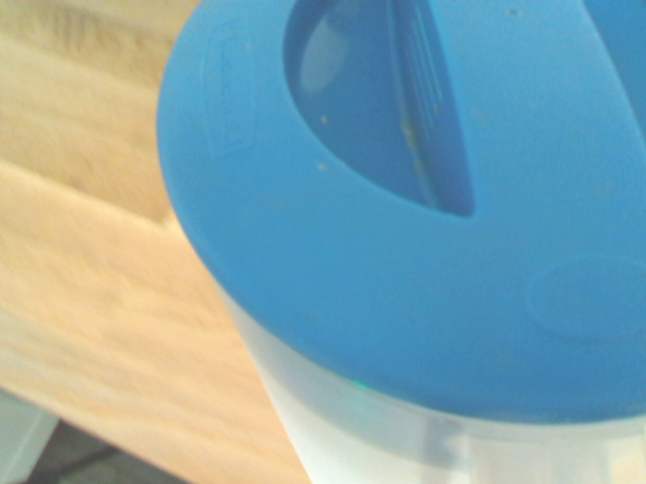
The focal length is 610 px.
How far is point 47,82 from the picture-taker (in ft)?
1.585

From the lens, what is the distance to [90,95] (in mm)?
477

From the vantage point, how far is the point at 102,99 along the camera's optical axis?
475mm

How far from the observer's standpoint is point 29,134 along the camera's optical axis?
47.0 cm

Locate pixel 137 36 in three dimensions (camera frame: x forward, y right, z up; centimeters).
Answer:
(49.2, -14.9, 15.9)

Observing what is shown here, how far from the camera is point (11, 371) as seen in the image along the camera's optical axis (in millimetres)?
421

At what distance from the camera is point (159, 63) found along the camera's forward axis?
482 mm

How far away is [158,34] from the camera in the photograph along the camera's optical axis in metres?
0.490

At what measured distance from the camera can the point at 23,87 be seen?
483 millimetres

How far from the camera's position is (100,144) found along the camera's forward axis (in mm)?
463
